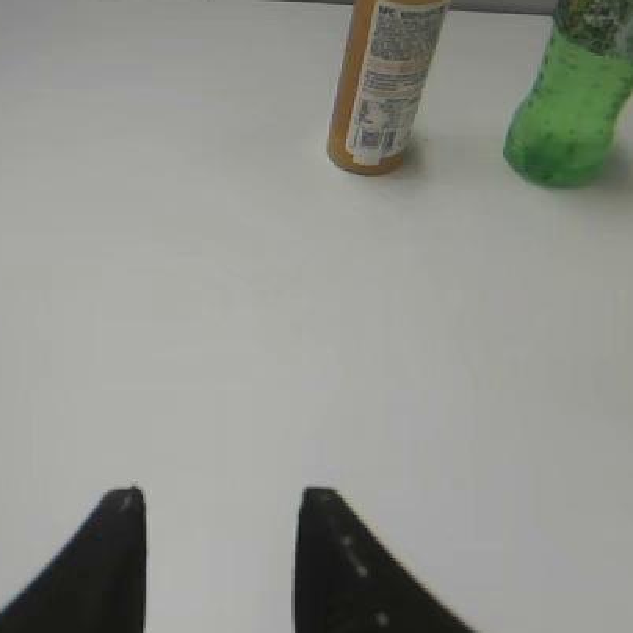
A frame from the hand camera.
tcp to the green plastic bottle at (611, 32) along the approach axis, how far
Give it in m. approx. 0.341 metres
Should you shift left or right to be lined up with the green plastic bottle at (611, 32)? right
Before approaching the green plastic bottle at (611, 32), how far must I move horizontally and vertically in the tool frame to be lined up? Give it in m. right: 0.210 metres; up: 0.083 metres
